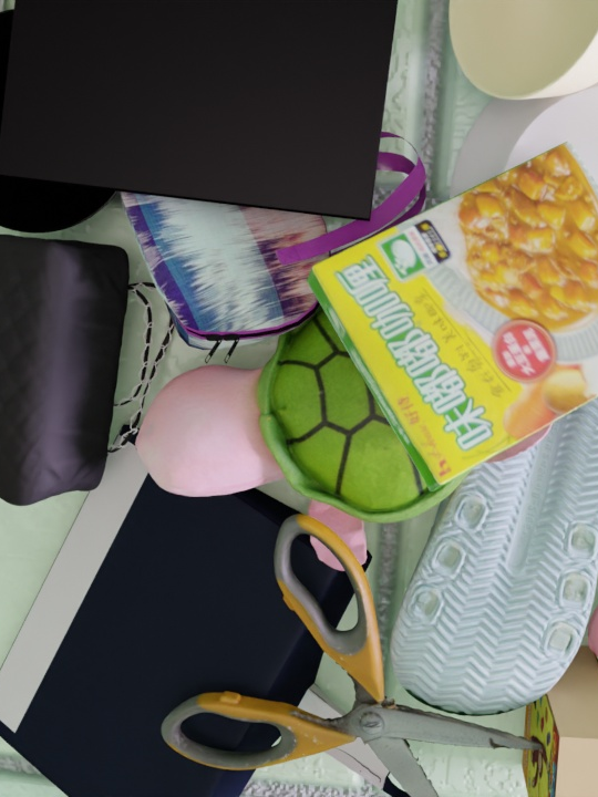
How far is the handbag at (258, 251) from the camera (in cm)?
59.1
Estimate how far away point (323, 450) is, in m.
0.545
